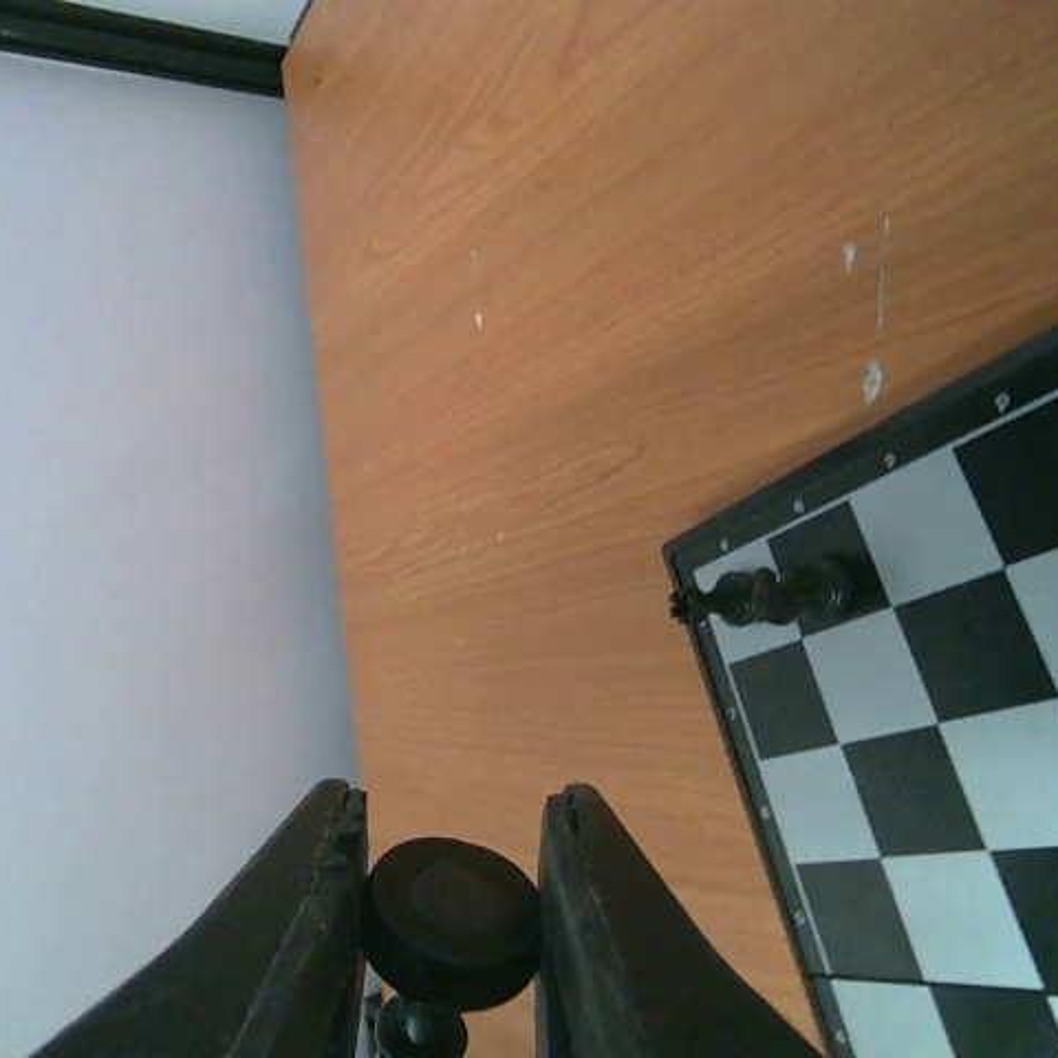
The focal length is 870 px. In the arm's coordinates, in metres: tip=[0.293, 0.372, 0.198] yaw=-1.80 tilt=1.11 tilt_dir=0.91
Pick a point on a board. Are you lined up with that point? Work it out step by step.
Board: at (944, 743)
Spot straight below the gripper: (464, 818)
Offset right in the picture: about -0.048 m, ignoring height (the point only appears right of the landing spot because of the viewpoint)
Offset up in the picture: about -0.037 m, ignoring height (the point only appears above the landing spot because of the viewpoint)
Picture right, in the arm's axes = (cos(yaw), sin(yaw)) = (cos(-1.80), sin(-1.80)) = (-0.227, -0.974)
Picture up, in the arm's axes = (-sin(yaw), cos(yaw)) = (0.974, -0.227)
Move = offset right * picture right + offset up * picture up = -0.048 * (-0.227, -0.974) + (-0.037) * (0.974, -0.227) = (-0.025, 0.055) m
New position = tip + move = (0.293, 0.372) + (-0.025, 0.055) = (0.268, 0.427) m
Length of the move = sqrt((-0.025)^2 + 0.055^2) = 0.060 m
Lined up (within 0.02 m)? 0.060 >= 0.02, so no
